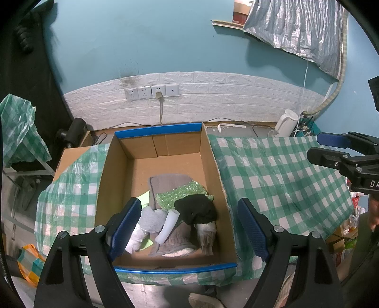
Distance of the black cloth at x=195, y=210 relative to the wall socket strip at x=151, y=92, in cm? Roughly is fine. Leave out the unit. 80
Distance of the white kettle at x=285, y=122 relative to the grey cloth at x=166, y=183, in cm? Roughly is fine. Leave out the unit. 93
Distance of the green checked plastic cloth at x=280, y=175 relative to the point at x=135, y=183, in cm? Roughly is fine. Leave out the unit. 43
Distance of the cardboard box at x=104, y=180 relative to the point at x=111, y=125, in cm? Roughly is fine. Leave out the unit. 87
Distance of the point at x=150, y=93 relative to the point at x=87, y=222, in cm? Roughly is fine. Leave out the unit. 78
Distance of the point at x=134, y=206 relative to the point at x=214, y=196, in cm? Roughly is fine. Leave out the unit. 22
